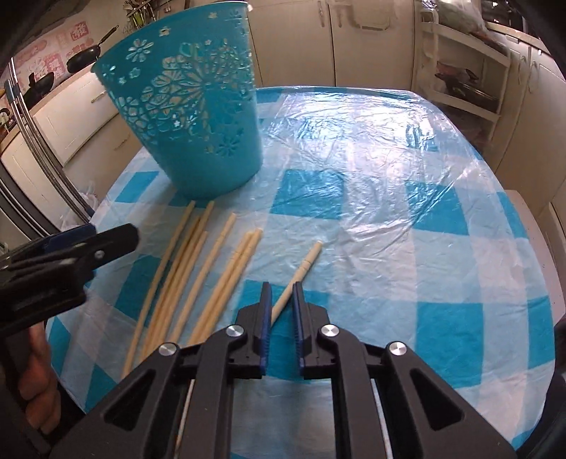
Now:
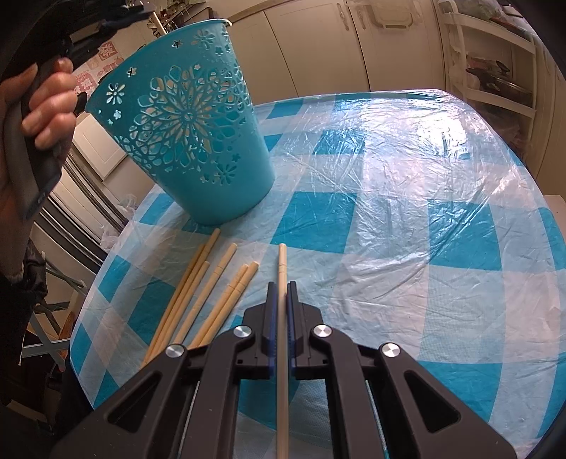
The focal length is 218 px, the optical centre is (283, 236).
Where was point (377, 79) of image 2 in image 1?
[343, 76]
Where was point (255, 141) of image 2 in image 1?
[255, 119]
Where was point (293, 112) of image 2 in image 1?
[273, 99]
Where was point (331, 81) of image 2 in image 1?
[298, 74]
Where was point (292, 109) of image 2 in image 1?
[272, 97]
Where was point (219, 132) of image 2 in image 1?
[230, 106]
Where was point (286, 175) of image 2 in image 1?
[275, 155]
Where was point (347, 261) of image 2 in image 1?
[345, 226]
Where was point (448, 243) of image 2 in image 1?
[424, 213]
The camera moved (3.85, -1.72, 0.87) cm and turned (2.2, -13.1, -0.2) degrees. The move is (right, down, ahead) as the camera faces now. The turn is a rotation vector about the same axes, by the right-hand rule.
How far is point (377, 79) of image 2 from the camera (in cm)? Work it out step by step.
In image 1: (343, 76)
Lens distortion: too large to triangulate
Estimated depth ≈ 70.9 cm
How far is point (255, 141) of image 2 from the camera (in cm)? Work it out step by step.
In image 1: (255, 119)
Lens distortion: too large to triangulate
Estimated depth ≈ 16.5 cm
